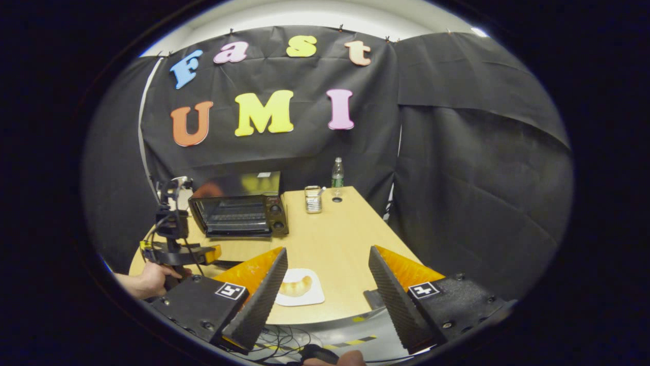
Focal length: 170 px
Q1. What is the depth value of the surface at [437, 238]? [inches]
A1. 32.0

Q2. Estimate how far from the lens the surface at [347, 67] is. [inches]
A2. 34.4

Q3. Compute the norm of the vector from the surface at [437, 238] to the surface at [466, 203]. [inches]
A3. 13.0

